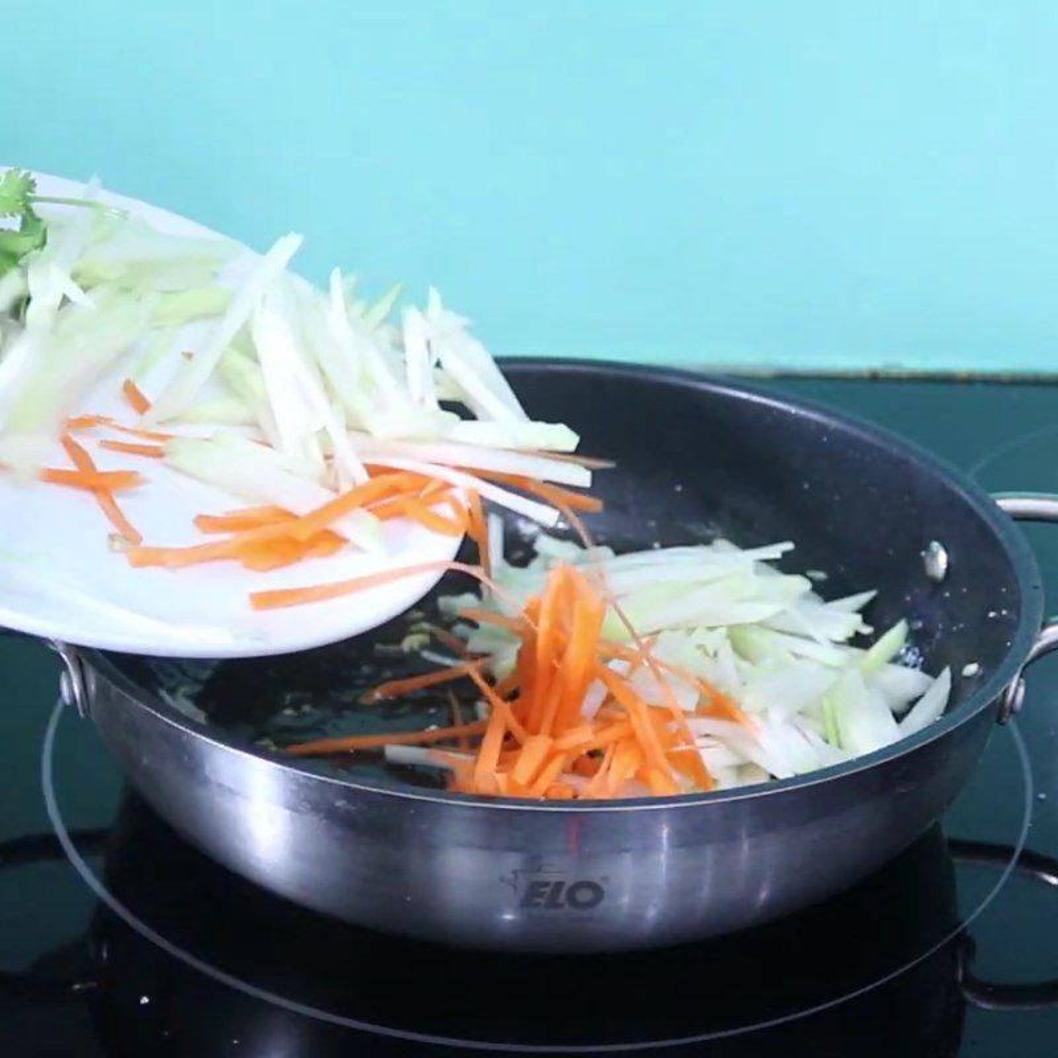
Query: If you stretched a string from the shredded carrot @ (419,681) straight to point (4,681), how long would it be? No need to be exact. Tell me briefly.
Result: About 0.13 metres, straight-line.
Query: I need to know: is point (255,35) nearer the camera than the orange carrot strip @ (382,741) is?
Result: No
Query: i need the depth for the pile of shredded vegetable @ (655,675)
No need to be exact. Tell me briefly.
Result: I'd say 0.68 metres.
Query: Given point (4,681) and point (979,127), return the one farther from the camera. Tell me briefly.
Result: Point (979,127), I'd say.
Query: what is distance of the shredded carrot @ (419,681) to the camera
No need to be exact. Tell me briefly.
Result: I'd say 0.71 metres.
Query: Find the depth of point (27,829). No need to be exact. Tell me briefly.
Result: That's 0.66 metres.
